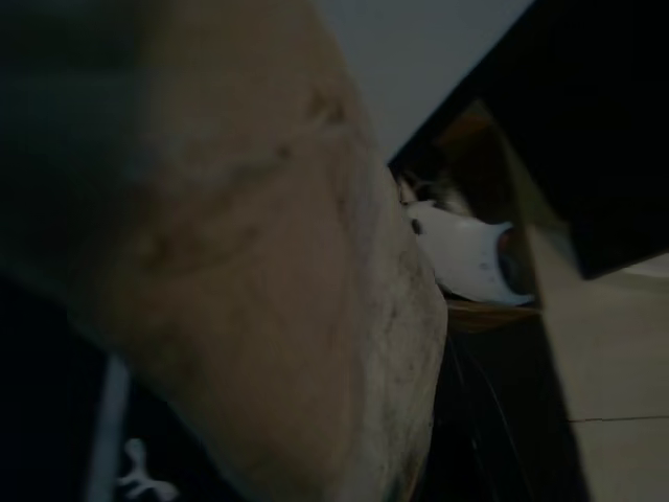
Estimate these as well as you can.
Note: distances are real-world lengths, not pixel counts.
How far is the spot at column 162, row 265 from the spot at column 322, row 437? -> 4.5 cm
How far is the spot at column 172, row 362 from the spot at column 526, row 236? -> 83.2 cm
How far is the spot at column 239, row 354 from the spot at column 231, row 371? -> 0.3 cm
Depth of the spot at column 239, row 354 from the viewer? -> 6.8 cm
Please tell me whether the spot at column 526, row 236 or the spot at column 322, row 437 is farther from the camera. -> the spot at column 526, row 236
